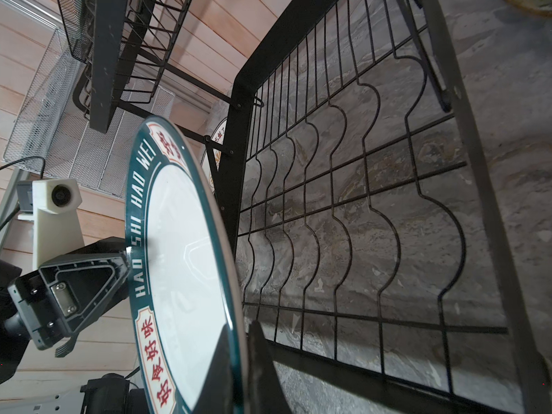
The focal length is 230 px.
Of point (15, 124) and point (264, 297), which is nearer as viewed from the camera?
point (264, 297)

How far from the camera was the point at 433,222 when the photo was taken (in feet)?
0.628

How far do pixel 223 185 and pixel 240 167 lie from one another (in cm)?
5.0

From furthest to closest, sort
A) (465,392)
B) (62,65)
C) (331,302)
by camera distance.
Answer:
(62,65), (331,302), (465,392)

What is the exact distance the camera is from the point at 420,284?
18.6cm

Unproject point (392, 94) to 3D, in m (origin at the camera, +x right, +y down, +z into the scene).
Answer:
(0.110, -0.102, 0.244)

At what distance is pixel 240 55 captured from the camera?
59.9 centimetres

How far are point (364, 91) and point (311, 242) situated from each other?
0.543 ft

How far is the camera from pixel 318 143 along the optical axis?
0.305m

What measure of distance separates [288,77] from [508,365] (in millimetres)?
392

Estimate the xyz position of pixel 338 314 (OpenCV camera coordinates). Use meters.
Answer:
(0.050, 0.084, 0.204)

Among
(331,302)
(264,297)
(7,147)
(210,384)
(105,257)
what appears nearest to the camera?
(210,384)

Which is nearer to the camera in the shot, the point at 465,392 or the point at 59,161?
the point at 465,392

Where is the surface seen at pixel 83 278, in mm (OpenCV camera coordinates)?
(-171, 60, 182)

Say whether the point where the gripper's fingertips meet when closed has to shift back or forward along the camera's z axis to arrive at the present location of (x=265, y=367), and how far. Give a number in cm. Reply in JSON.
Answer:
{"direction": "back", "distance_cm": 2.4}

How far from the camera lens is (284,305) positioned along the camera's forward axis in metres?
0.281

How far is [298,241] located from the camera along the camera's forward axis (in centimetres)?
28.9

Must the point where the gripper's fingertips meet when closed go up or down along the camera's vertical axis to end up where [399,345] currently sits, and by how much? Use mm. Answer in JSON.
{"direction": "down", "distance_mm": 45}

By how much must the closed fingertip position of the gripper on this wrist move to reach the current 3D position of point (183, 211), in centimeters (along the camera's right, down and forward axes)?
(-4.5, -4.6, 5.1)

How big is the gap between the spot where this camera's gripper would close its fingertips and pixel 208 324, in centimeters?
4.4

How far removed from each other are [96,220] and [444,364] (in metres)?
0.803

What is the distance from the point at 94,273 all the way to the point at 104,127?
0.155 metres

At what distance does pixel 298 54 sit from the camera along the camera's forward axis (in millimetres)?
397

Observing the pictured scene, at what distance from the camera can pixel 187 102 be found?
791 millimetres

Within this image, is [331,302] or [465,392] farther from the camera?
[331,302]

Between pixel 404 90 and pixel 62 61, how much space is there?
737 mm

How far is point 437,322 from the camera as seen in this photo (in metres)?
0.173
